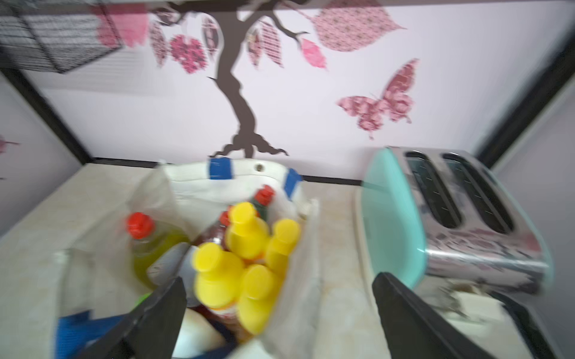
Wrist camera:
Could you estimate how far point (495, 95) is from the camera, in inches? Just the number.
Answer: 17.2
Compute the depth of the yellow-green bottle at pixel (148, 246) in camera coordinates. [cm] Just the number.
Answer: 29.9
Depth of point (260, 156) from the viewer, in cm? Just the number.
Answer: 62.4
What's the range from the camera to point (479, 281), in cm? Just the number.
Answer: 25.1
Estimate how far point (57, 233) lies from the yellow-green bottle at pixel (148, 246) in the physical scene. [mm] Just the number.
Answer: 413
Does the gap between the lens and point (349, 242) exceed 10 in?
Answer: yes
